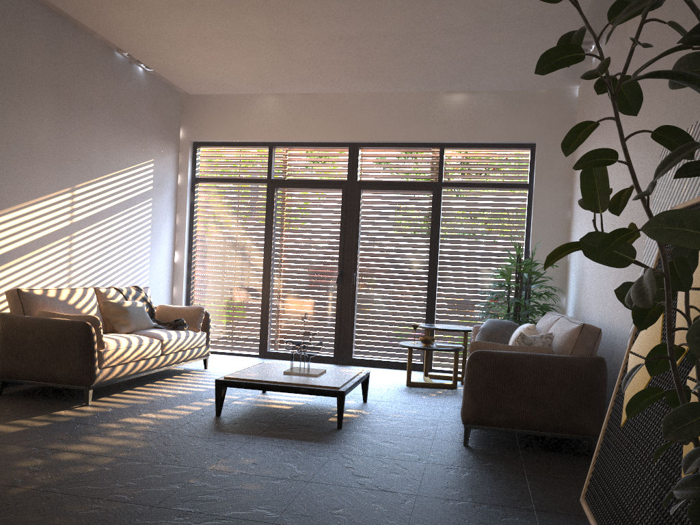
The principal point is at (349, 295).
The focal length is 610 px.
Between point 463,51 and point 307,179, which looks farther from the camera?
point 307,179

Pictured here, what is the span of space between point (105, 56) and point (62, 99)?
3.07 ft

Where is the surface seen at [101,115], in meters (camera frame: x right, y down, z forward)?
(-2.70, -1.96, 6.58)

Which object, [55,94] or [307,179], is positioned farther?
[307,179]

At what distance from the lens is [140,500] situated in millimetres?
2974

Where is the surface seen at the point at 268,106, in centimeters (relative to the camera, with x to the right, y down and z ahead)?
(-107, -250, 802)

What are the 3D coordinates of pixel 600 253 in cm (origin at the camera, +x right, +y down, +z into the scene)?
(78, -13, 188)

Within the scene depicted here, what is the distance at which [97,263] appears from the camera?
21.8 ft

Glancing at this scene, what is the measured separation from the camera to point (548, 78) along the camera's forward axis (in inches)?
260

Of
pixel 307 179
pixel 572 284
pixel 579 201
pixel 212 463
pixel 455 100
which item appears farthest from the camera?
pixel 307 179

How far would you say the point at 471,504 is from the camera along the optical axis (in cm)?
315

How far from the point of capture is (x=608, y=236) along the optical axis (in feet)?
6.08

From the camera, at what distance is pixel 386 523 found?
2848 millimetres

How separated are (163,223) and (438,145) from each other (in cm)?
372

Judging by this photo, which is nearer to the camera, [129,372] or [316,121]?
[129,372]

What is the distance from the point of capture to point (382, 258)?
7.91 m

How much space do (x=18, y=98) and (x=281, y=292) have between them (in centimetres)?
387

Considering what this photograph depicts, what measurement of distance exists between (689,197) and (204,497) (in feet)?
9.28

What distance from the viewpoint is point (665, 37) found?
3.71 meters

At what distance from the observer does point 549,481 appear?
11.8 ft

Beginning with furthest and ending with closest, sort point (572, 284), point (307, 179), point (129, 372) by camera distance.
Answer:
point (307, 179), point (572, 284), point (129, 372)

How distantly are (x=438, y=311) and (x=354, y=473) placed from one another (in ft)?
14.6

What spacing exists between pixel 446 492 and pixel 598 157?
210 cm
